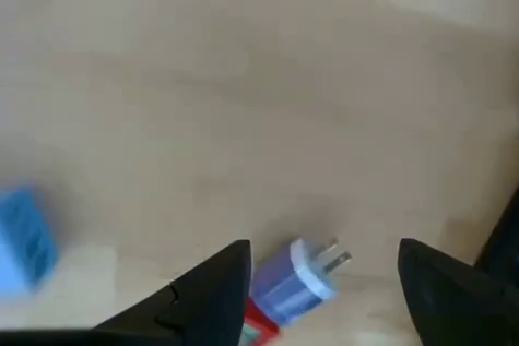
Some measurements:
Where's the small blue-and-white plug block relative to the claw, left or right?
Left
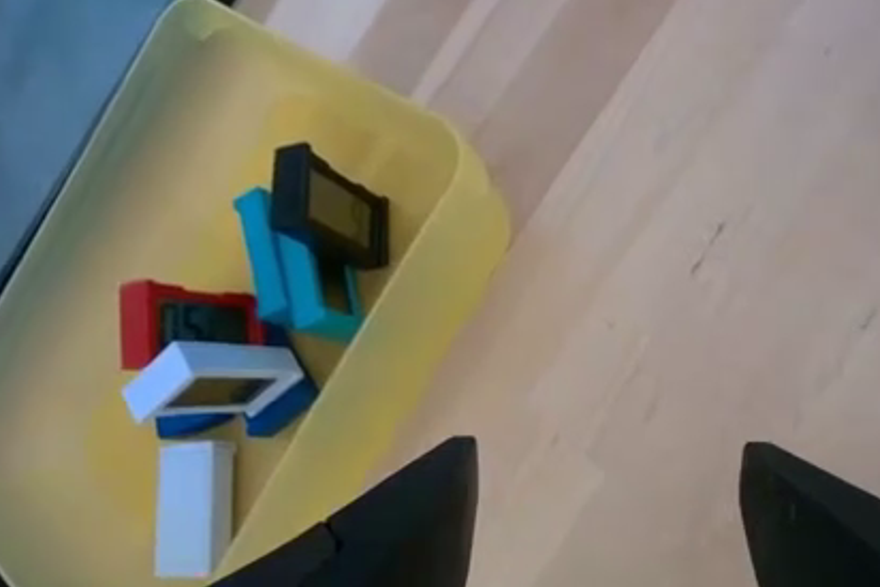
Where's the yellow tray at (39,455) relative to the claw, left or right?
Left
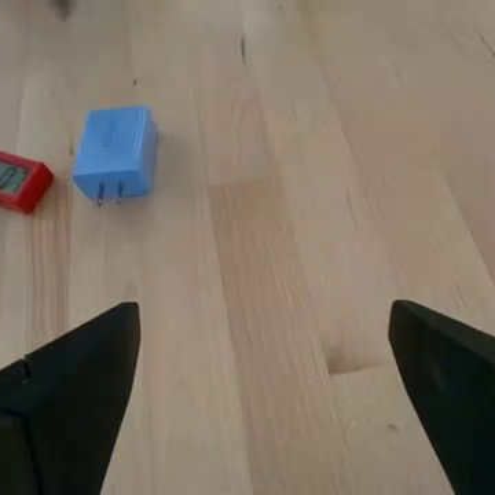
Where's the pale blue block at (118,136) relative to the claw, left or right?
Left
